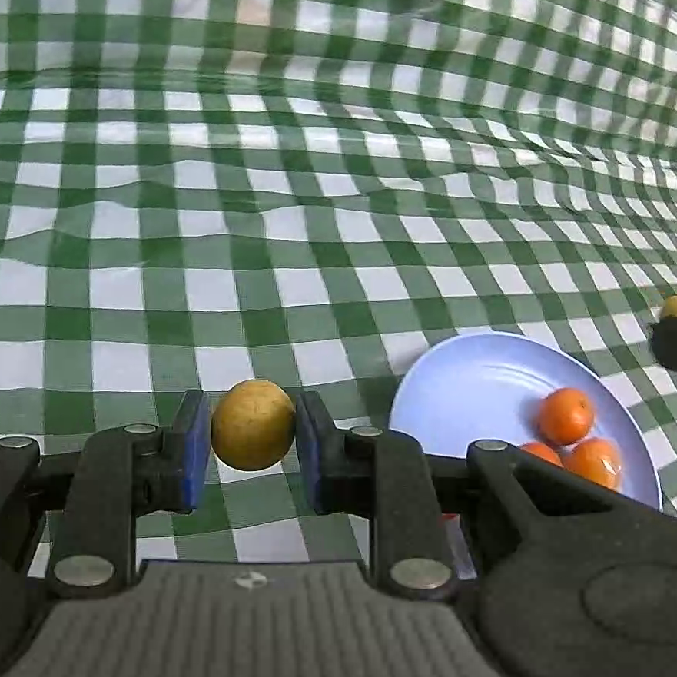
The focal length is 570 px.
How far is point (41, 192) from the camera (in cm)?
39.4
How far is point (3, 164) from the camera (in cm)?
40.6
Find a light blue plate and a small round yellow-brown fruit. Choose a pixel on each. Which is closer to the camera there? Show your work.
Light blue plate: pixel (473, 386), depth ≈ 34.5 cm
Small round yellow-brown fruit: pixel (252, 420), depth ≈ 12.9 cm
Comparison: 12.9 < 34.5
Answer: small round yellow-brown fruit
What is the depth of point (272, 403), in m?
0.132
